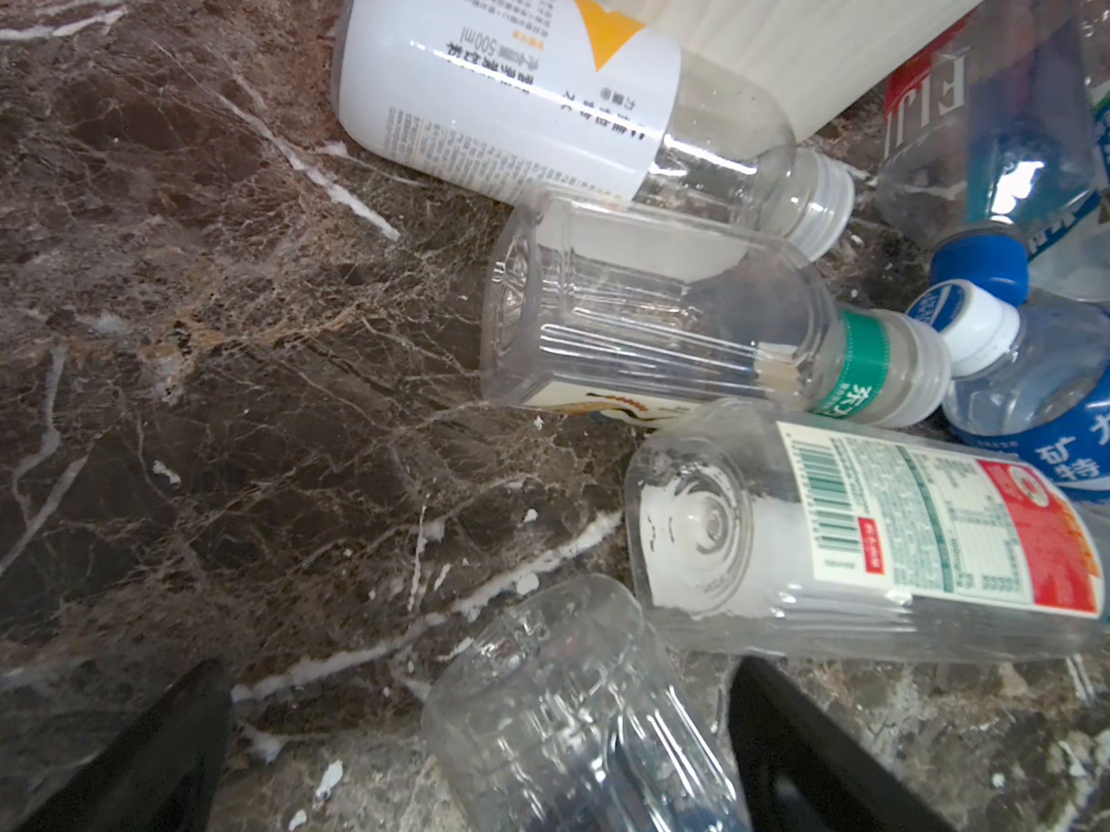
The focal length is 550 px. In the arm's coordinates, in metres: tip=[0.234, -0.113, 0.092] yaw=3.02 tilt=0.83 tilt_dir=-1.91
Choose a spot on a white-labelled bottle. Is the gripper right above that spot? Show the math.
White-labelled bottle: at (504, 86)
Where the gripper would land: (408, 643)
Offset right in the image ≈ 0.016 m
Offset up in the image ≈ 0.147 m
Image right, in the arm's axes = (cos(yaw), sin(yaw)) = (cos(3.02), sin(3.02)) = (-0.993, 0.121)
Image up, in the arm's axes = (-sin(yaw), cos(yaw)) = (-0.121, -0.993)
Move = offset right × image right + offset up × image up = 0.016 × (-0.993, 0.121) + 0.147 × (-0.121, -0.993) = (-0.034, -0.144) m
Target = tip + move = (0.234, -0.113) + (-0.034, -0.144) = (0.200, -0.257) m
Length of the move = √((-0.034)² + (-0.144)²) = 0.148 m
Lined up (within 0.02 m)? 0.148 ≥ 0.02, so no
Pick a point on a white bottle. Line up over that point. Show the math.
White bottle: at (814, 538)
Where the gripper would land: (408, 643)
Offset right in the image ≈ 0.087 m
Offset up in the image ≈ 0.025 m
Image right, in the arm's axes = (cos(yaw), sin(yaw)) = (cos(3.02), sin(3.02)) = (-0.993, 0.121)
Image up, in the arm's axes = (-sin(yaw), cos(yaw)) = (-0.121, -0.993)
Move = offset right × image right + offset up × image up = 0.087 × (-0.993, 0.121) + 0.025 × (-0.121, -0.993) = (-0.089, -0.014) m
Target = tip + move = (0.234, -0.113) + (-0.089, -0.014) = (0.145, -0.127) m
Length of the move = √((-0.089)² + (-0.014)²) = 0.090 m
Lined up before the move (within 0.02 m)? 0.090 ≥ 0.02, so no
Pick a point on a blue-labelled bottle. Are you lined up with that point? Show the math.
Blue-labelled bottle: at (1071, 392)
Where the gripper would land: (408, 643)
Offset right in the image ≈ 0.232 m
Offset up in the image ≈ 0.075 m
Image right, in the arm's axes = (cos(yaw), sin(yaw)) = (cos(3.02), sin(3.02)) = (-0.993, 0.121)
Image up, in the arm's axes = (-sin(yaw), cos(yaw)) = (-0.121, -0.993)
Move = offset right × image right + offset up × image up = 0.232 × (-0.993, 0.121) + 0.075 × (-0.121, -0.993) = (-0.239, -0.046) m
Target = tip + move = (0.234, -0.113) + (-0.239, -0.046) = (-0.005, -0.159) m
Length of the move = √((-0.239)² + (-0.046)²) = 0.243 m
Lined up (within 0.02 m)? 0.243 ≥ 0.02, so no
